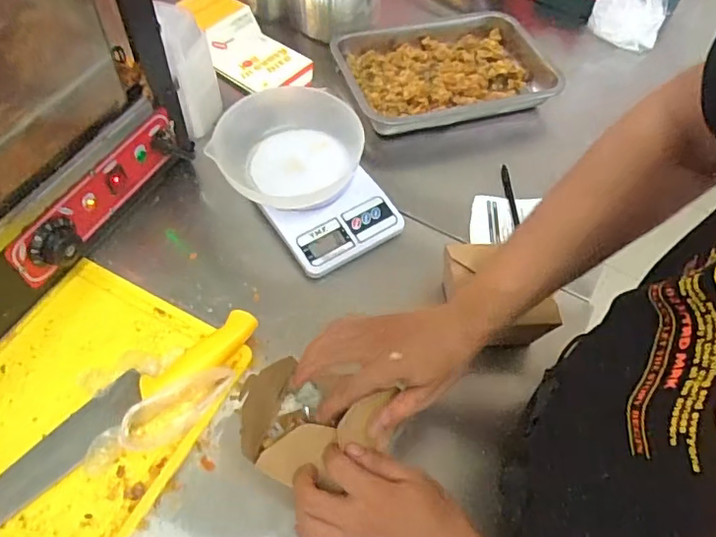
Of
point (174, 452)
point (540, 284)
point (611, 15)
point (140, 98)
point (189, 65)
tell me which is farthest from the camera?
point (611, 15)

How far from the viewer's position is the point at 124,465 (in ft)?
1.654

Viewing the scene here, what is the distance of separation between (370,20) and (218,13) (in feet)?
0.766

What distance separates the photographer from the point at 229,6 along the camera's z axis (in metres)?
0.846

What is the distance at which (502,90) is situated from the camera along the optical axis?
0.843 metres

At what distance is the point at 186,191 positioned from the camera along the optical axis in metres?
0.695

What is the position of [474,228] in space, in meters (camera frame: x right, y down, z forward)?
(0.149, -0.051, 0.708)

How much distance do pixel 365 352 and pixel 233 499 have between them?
0.198m

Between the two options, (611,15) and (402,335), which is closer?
(402,335)

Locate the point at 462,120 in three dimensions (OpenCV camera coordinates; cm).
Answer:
(14.8, -20.9, 77.9)

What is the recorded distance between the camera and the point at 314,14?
0.843 metres

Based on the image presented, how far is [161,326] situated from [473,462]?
0.384m

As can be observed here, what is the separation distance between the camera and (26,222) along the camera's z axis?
20.16 inches

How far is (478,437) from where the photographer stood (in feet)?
2.136

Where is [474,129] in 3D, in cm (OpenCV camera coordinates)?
(17.1, -20.4, 80.9)

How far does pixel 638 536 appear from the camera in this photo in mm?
496

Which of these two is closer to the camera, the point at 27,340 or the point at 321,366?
the point at 321,366

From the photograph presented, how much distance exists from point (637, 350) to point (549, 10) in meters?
0.665

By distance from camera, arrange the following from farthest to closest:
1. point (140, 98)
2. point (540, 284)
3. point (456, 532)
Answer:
1. point (140, 98)
2. point (540, 284)
3. point (456, 532)

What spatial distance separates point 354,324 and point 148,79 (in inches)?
13.79

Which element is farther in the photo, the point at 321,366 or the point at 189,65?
the point at 189,65

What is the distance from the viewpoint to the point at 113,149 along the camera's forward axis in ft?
1.936

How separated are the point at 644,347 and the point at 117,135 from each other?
0.578m
